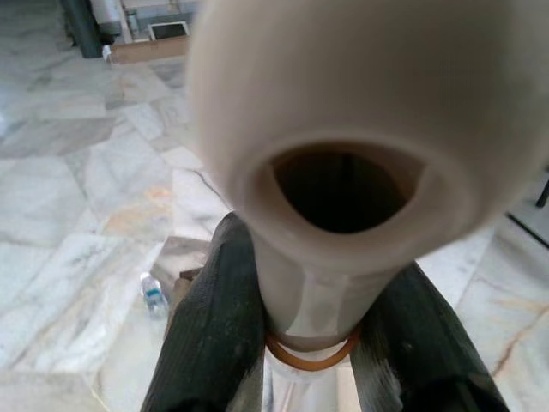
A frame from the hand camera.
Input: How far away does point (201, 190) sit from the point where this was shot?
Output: That's 122.3 cm.
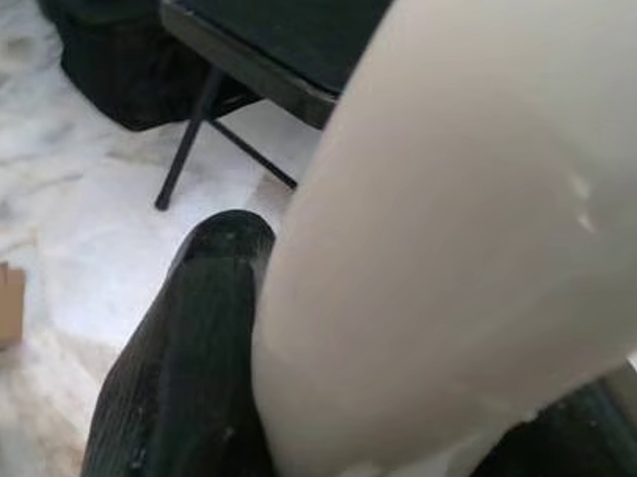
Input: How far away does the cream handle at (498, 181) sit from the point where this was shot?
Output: That's 5.7 cm.
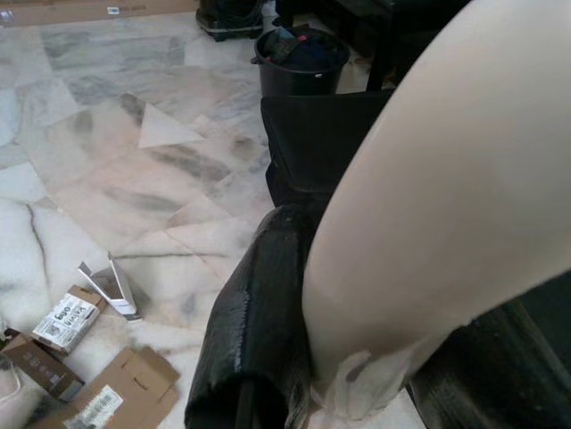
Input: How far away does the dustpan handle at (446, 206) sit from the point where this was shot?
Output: That's 5.4 cm.
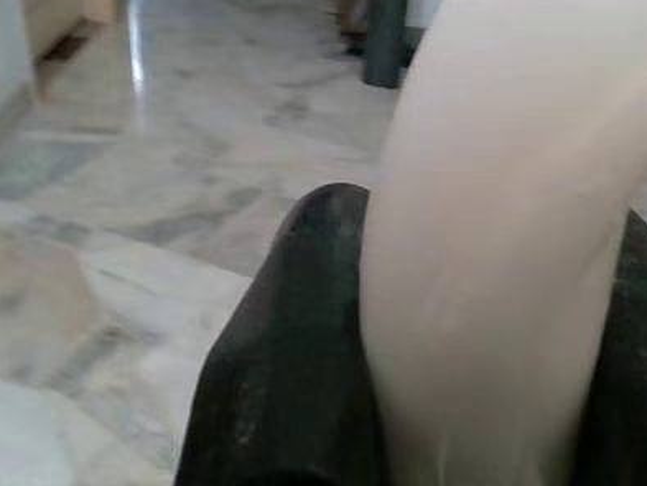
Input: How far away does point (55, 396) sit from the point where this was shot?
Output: That's 97.8 cm.
